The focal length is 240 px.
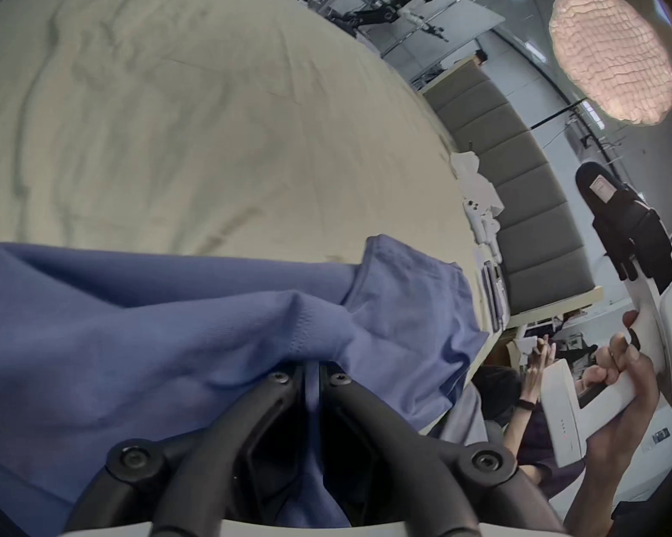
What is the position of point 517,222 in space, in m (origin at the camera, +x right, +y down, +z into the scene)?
(0.675, -0.160, 0.725)

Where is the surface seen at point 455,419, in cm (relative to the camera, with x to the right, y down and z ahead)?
(18.9, 23.5, 30.2)

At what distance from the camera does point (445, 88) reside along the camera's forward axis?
888 mm

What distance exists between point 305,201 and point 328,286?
3.02 inches

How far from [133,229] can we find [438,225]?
41.2 cm

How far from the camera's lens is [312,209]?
188 mm

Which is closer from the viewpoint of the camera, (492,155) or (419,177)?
(419,177)

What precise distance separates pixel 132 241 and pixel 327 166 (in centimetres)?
18.1

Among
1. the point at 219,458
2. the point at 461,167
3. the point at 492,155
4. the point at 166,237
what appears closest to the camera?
the point at 219,458

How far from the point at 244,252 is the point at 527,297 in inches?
36.89

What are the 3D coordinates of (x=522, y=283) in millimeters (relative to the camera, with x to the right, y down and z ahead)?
(675, 62, 711)

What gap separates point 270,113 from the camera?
0.19 m

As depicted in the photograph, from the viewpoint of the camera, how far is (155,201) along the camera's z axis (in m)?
0.10

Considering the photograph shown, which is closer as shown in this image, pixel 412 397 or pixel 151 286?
pixel 151 286

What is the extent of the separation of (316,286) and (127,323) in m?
0.10

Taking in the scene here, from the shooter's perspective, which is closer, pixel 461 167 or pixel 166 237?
pixel 166 237

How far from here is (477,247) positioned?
576 millimetres

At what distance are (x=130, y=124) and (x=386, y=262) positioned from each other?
8.15 inches

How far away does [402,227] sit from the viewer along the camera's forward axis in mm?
286

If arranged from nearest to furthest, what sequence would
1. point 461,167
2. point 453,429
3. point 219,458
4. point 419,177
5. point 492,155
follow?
point 219,458 → point 453,429 → point 419,177 → point 461,167 → point 492,155

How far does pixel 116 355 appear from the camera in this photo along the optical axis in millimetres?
66

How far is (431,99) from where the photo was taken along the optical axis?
3.120 feet

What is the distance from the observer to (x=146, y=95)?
10.5 centimetres
